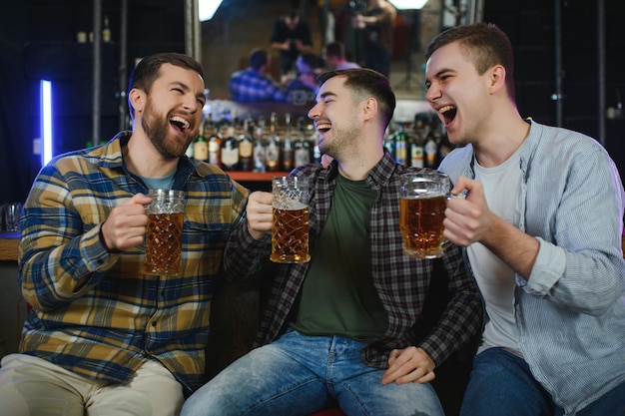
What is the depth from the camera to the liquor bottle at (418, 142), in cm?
445.3
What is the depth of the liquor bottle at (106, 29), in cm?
468.0
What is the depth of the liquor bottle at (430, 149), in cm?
445.3
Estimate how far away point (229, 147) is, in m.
4.430
